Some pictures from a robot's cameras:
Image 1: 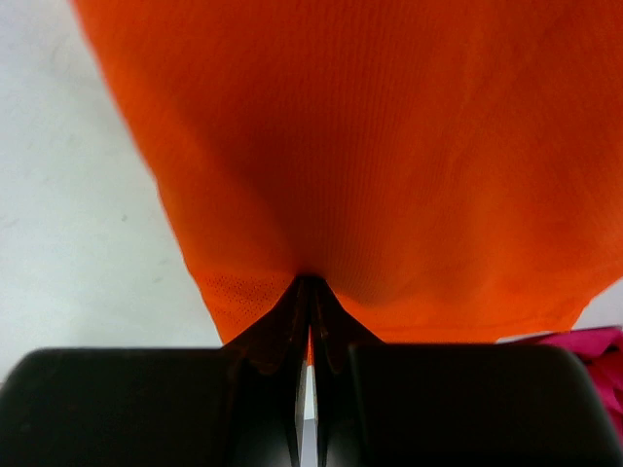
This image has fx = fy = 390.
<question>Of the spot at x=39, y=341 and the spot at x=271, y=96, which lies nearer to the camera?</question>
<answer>the spot at x=271, y=96</answer>
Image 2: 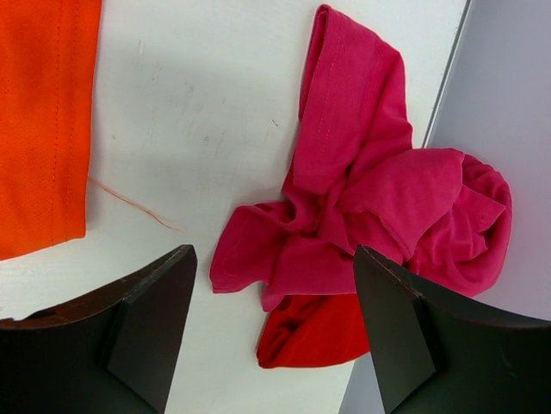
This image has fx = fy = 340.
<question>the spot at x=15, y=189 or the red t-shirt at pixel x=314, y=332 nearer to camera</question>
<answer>the spot at x=15, y=189</answer>
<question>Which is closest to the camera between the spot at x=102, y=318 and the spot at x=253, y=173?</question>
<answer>the spot at x=102, y=318</answer>
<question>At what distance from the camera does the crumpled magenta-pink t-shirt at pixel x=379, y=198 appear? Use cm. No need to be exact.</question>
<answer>23 centimeters</answer>
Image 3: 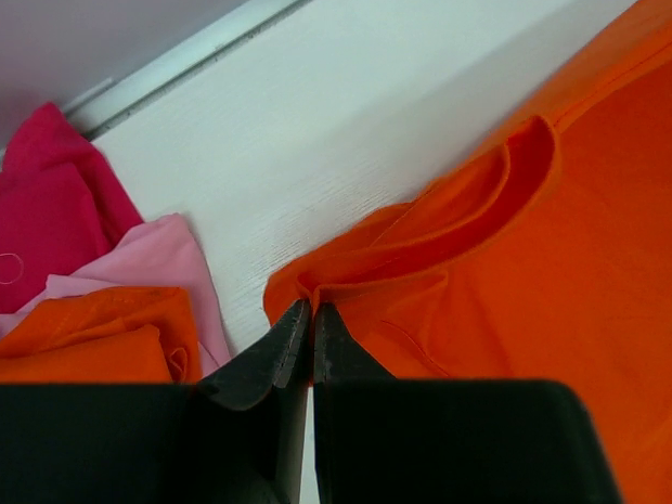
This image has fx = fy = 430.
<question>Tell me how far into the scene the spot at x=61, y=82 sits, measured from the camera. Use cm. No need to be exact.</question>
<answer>30 centimeters</answer>
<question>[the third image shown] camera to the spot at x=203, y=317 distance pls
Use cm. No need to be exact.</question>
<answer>32 centimeters</answer>
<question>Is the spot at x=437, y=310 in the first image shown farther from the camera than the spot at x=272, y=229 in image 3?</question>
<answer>no</answer>
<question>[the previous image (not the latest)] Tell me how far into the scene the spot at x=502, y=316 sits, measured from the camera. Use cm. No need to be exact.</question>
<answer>7 centimeters</answer>
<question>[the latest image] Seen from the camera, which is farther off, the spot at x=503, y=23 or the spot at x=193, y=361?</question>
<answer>the spot at x=503, y=23</answer>
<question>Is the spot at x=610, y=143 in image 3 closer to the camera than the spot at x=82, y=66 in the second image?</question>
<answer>no</answer>
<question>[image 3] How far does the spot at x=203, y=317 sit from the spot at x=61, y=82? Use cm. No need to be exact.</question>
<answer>20 centimeters</answer>
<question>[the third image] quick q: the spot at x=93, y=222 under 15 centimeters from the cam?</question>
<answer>no</answer>
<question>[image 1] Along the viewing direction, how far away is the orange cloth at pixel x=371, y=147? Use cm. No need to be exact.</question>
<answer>10 centimeters</answer>
